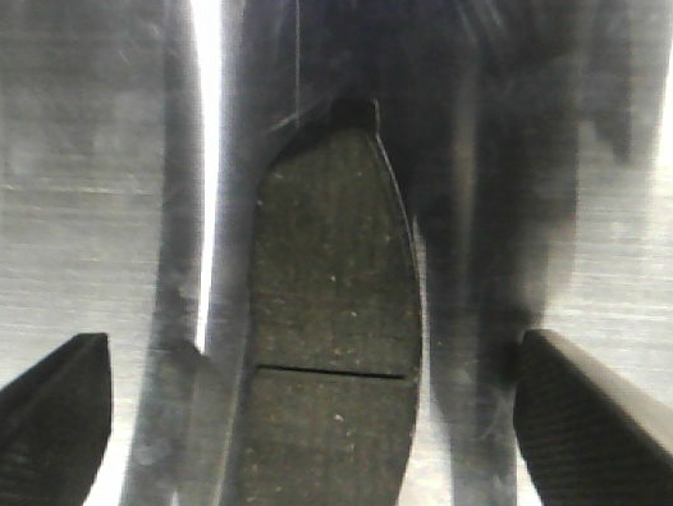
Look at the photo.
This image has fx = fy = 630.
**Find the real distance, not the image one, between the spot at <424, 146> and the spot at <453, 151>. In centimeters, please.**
0.6 cm

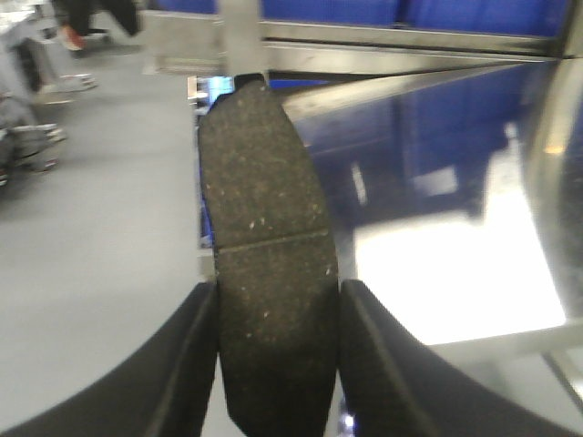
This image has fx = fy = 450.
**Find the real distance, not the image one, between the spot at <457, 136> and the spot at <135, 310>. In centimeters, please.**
114.5 cm

